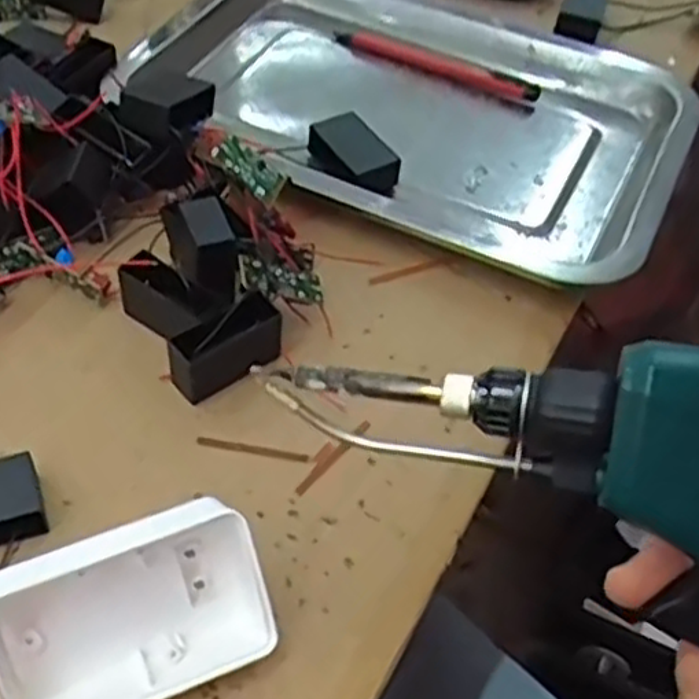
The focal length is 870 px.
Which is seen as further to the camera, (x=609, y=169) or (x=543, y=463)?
(x=609, y=169)

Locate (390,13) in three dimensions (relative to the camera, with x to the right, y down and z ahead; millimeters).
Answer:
(27, -220, 586)

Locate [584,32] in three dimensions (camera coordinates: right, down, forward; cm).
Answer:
(15.5, -20.9, 59.5)

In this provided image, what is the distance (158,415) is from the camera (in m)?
0.371

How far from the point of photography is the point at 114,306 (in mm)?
405

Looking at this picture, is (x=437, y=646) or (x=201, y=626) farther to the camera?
(x=437, y=646)

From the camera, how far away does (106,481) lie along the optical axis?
13.67 inches

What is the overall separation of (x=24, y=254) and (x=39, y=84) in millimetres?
104

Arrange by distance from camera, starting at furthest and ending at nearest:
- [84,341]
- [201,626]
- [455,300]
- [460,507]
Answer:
[455,300] → [84,341] → [460,507] → [201,626]

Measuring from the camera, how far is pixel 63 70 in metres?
0.473

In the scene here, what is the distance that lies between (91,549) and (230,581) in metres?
0.053

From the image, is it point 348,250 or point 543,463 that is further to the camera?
point 348,250

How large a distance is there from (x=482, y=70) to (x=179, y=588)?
1.252 ft

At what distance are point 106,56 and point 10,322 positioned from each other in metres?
0.188

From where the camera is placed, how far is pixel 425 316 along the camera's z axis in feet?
1.383

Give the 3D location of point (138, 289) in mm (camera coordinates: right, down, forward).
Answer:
(-94, -27, 384)

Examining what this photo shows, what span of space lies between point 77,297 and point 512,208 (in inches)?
9.17

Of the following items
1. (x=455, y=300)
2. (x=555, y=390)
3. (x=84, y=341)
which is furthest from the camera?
(x=455, y=300)

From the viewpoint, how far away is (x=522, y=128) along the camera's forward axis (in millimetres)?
530

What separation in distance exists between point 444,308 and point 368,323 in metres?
0.040

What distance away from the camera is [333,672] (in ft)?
0.987

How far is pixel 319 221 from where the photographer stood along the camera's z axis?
0.441m

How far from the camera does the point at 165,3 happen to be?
587 mm
